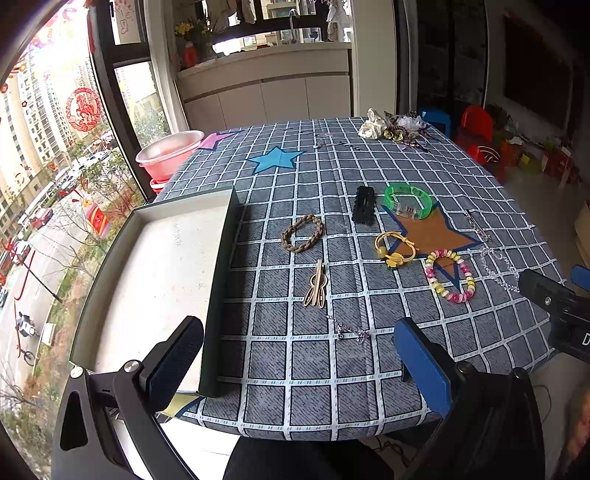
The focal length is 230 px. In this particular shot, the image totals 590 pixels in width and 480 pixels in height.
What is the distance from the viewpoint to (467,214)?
0.288 metres

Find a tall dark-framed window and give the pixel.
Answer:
(55, 155)

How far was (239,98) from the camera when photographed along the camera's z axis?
1209 millimetres

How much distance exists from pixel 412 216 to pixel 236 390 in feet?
1.000

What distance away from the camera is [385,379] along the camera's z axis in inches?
6.53

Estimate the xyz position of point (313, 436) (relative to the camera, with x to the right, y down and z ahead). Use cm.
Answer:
(1.3, 15.3, 14.4)

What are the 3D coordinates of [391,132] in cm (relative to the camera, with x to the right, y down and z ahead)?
(23.5, -30.0, 47.9)

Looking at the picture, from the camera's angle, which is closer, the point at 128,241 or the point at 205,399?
the point at 205,399

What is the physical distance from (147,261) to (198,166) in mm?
303

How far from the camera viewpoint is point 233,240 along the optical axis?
0.971ft

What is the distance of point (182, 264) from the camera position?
272 mm

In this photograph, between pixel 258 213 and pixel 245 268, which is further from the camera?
pixel 258 213

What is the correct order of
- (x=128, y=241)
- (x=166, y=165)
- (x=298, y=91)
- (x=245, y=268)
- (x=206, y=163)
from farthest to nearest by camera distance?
(x=298, y=91), (x=166, y=165), (x=206, y=163), (x=128, y=241), (x=245, y=268)

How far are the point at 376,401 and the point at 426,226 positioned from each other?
233mm

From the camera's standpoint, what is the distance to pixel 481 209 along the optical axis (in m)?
0.292

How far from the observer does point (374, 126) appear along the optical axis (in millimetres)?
471

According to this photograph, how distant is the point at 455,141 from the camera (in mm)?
1311

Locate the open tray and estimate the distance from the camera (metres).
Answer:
[146, 265], 0.280 metres

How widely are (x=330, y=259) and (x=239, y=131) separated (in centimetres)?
59.1
